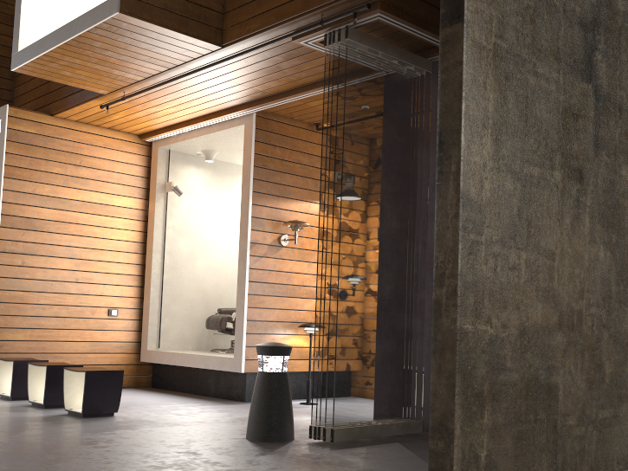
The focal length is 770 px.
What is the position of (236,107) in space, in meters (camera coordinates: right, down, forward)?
(-0.80, -1.32, 8.04)

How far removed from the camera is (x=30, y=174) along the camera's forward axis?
856 cm

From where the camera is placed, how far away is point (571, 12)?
4.47m

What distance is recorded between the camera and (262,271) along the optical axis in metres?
8.03

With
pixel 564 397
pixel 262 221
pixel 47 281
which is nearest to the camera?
pixel 564 397

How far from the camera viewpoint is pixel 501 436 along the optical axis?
3766 mm

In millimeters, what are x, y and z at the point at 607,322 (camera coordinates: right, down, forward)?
(1781, 528, 4579)

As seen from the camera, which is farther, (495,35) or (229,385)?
(229,385)

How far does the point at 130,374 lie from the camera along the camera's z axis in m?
9.19

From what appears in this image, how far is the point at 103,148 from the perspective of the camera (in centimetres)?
916

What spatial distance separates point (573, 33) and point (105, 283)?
6300 millimetres

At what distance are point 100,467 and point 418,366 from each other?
8.59ft

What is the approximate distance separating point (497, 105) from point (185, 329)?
21.1 feet

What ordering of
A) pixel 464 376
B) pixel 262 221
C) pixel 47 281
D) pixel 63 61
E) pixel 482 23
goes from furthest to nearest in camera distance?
1. pixel 47 281
2. pixel 262 221
3. pixel 63 61
4. pixel 482 23
5. pixel 464 376

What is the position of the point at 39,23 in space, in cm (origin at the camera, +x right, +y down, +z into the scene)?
(-254, -196, 728)

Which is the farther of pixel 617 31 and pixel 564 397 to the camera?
pixel 617 31

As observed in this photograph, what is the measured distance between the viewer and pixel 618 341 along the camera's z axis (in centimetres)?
466

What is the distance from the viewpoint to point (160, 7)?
6009 millimetres

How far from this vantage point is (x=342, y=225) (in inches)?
214

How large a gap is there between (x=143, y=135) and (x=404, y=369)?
507 centimetres

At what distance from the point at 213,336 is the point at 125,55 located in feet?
13.9

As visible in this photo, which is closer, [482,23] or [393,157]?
[482,23]

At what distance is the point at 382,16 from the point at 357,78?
0.48 m
